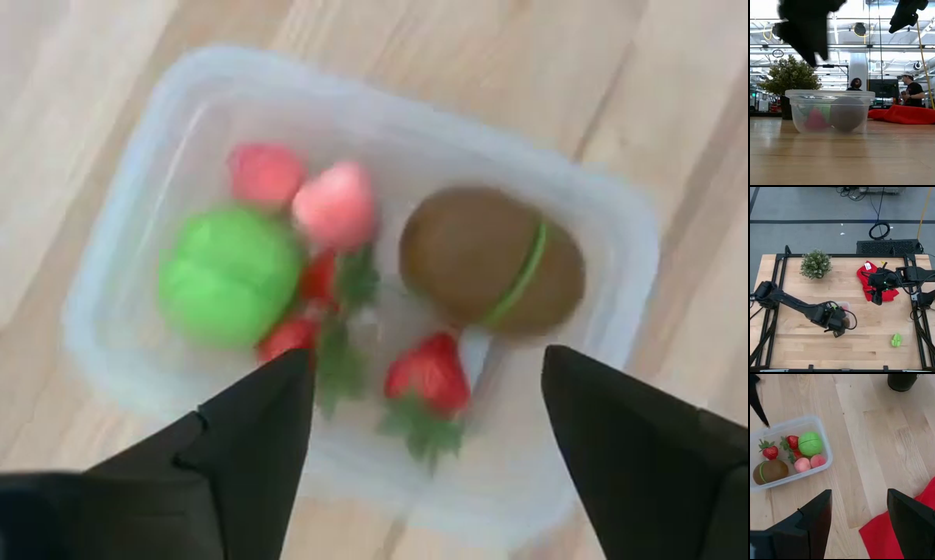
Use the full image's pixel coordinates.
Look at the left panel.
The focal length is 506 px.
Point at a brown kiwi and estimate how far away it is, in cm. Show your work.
Location: (490, 260)
Edge pixels: (418, 208), (567, 320)
Size in the image = sqrt((567 - 418)**2 + (320 - 208)**2) = 186 px
Real size ~ 6.1 cm
Depth = focal length * real size / size in the image = 506 * 6.1 / 186 = 16.6 cm
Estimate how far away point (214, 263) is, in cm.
17.2
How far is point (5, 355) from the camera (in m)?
0.216
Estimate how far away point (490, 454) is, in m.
0.203
